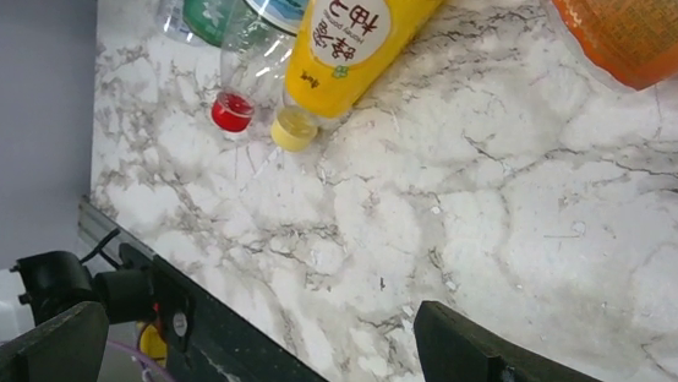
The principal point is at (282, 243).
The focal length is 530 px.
How would the fingertips need to move, in millimetres along the camera axes x right, y down, z forward, to reach the orange bottle? Give x, y, z. 129, -98, 25
